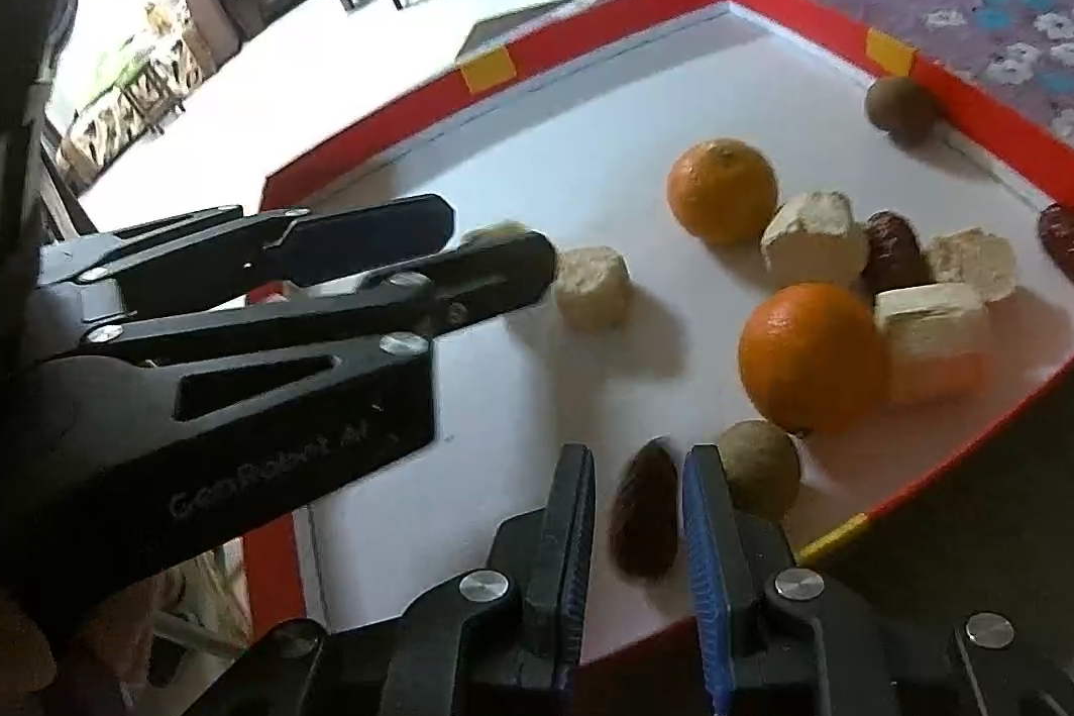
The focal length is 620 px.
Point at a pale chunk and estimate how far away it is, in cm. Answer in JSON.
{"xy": [593, 286], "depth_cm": 17.1}
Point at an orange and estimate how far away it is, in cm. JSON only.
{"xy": [812, 356], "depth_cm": 12.6}
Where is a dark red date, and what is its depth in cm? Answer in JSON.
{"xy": [645, 523], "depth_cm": 13.7}
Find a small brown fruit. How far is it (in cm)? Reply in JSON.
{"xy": [759, 468], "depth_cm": 12.7}
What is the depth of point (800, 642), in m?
0.070
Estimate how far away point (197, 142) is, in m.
2.529
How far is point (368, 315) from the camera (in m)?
0.101
